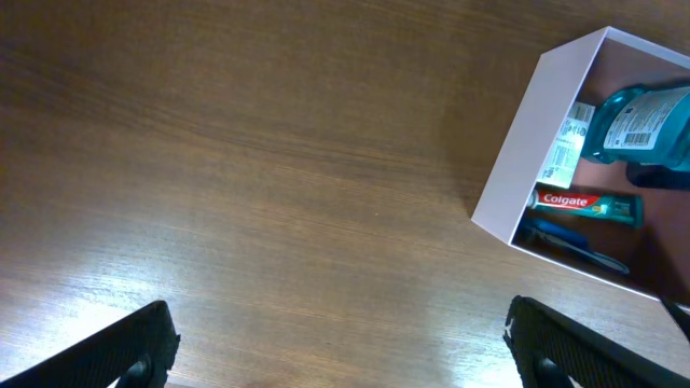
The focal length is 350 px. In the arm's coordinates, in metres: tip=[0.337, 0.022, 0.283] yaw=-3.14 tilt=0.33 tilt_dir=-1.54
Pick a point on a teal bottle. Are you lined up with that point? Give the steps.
Teal bottle: at (638, 134)
Spot straight below the gripper: (348, 191)
Gap right in the picture ≈ 0.248 m
Gap up in the picture ≈ 0.063 m
Picture right, in the arm's axes = (cos(yaw), sin(yaw)) = (cos(-3.14), sin(-3.14)) = (-1.000, -0.002)
Picture up, in the arm's axes = (-sin(yaw), cos(yaw)) = (0.002, -1.000)
Move = gap right · picture right + gap up · picture up = 0.248 · (-1.000, -0.002) + 0.063 · (0.002, -1.000) = (-0.248, -0.063) m
Goal = tip + move = (0.337, 0.022) + (-0.248, -0.063) = (0.089, -0.041) m
Distance to move = √((-0.248)² + (-0.063)²) = 0.256 m
Lined up (within 0.02 m)? 0.256 ≥ 0.02, so no
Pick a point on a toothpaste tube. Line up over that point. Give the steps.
Toothpaste tube: at (615, 208)
Spot straight below the gripper: (348, 191)
Gap right in the picture ≈ 0.288 m
Gap up in the picture ≈ -0.012 m
Picture right, in the arm's axes = (cos(yaw), sin(yaw)) = (cos(-3.14), sin(-3.14)) = (-1.000, -0.002)
Picture up, in the arm's axes = (-sin(yaw), cos(yaw)) = (0.002, -1.000)
Move = gap right · picture right + gap up · picture up = 0.288 · (-1.000, -0.002) + (-0.012) · (0.002, -1.000) = (-0.288, 0.011) m
Goal = tip + move = (0.337, 0.022) + (-0.288, 0.011) = (0.049, 0.033) m
Distance to move = √((-0.288)² + 0.011²) = 0.288 m
Already lined up (within 0.02 m)? 0.288 ≥ 0.02, so no
